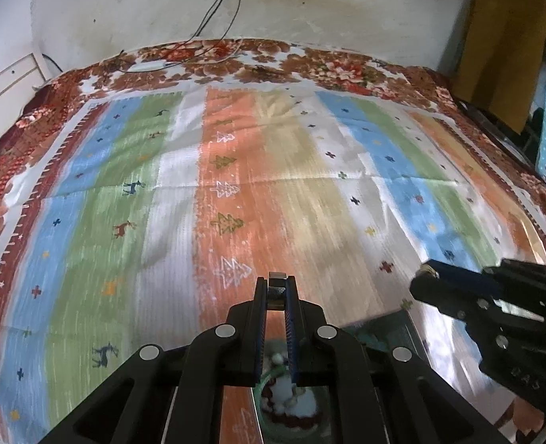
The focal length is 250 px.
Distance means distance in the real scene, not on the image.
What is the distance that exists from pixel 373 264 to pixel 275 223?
5.39 inches

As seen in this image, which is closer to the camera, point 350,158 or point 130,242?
point 130,242

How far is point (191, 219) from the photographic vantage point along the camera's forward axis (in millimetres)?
302

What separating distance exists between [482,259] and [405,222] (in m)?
0.180

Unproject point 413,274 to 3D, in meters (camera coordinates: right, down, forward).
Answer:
(0.182, 0.068, 0.276)

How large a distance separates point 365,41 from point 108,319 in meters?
1.288

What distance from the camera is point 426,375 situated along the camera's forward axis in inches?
1.99

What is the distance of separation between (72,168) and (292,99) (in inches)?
21.40

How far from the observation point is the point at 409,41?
829 millimetres

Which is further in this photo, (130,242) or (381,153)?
(381,153)

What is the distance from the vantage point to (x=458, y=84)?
0.784 m

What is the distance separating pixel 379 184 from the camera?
39.2cm

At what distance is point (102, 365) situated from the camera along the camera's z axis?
6.40 inches

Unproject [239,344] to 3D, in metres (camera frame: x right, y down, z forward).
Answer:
(-0.011, 0.042, 0.075)

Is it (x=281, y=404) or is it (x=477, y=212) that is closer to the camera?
(x=281, y=404)

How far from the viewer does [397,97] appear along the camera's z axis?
782 mm

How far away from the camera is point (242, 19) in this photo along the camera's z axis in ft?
2.387

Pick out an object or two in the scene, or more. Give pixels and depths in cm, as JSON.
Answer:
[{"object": "bed", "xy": [231, 186], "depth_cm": 35.3}]
